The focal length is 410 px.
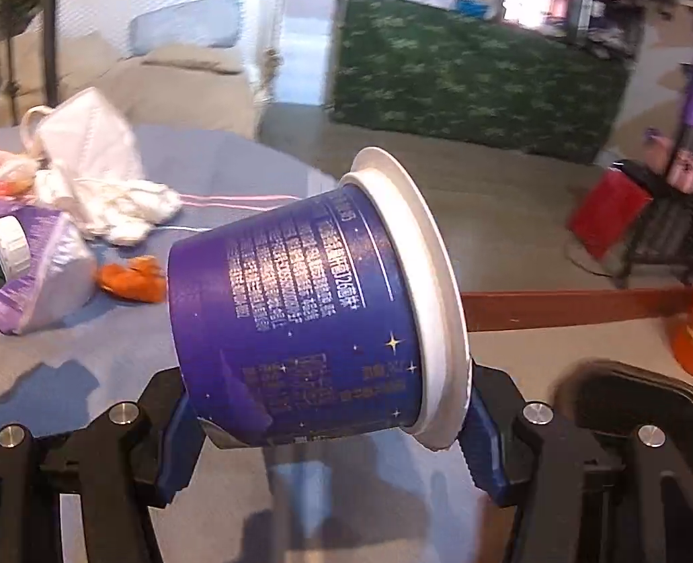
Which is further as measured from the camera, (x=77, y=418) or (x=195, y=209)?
(x=195, y=209)

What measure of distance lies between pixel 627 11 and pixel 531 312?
2.31 metres

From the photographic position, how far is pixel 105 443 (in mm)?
71

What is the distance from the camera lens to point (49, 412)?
0.579ft

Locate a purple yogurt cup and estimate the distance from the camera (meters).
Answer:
(310, 308), 0.094 meters

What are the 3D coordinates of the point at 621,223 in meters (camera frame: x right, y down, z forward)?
(1.034, -0.187, 1.304)

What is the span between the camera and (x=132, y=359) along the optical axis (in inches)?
8.68

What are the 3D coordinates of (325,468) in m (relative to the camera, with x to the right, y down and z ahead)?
(-0.009, 0.089, 0.183)

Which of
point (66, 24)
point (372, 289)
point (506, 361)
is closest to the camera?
point (372, 289)

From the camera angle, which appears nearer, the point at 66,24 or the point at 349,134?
the point at 66,24

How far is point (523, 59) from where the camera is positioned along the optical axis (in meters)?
1.97

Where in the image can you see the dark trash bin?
(690,414)

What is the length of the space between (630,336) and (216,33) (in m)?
2.08

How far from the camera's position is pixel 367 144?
1982 millimetres

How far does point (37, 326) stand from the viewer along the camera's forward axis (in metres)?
0.22

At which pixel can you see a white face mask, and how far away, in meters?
(89, 153), 0.307 meters

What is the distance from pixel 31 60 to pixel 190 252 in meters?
1.80

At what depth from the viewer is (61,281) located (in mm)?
229

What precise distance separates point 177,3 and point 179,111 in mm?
733

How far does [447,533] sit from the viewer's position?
16.9 centimetres
